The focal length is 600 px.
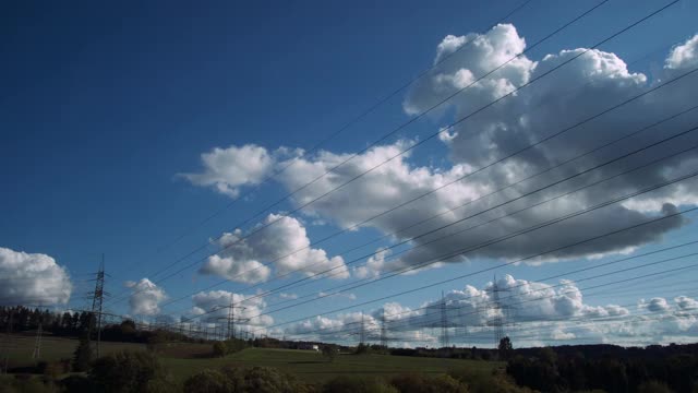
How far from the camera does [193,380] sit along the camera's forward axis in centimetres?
7112

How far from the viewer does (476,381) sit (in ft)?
251

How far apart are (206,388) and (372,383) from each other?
19.0 meters

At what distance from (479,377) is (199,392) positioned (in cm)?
3511

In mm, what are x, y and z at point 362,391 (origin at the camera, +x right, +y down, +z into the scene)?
(1517, 21661, 66938)

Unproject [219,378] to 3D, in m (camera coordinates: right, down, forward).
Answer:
(-15.09, 21.20, 70.25)

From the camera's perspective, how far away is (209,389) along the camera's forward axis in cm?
6888

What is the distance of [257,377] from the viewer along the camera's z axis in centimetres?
7150

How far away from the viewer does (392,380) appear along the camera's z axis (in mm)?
75625

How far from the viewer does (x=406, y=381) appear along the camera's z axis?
73.4 m

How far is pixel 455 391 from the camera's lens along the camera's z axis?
69125 mm

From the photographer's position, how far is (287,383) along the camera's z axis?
2859 inches

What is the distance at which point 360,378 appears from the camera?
70.9 meters

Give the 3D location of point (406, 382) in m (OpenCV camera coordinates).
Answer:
(6.97, 22.64, 73.25)
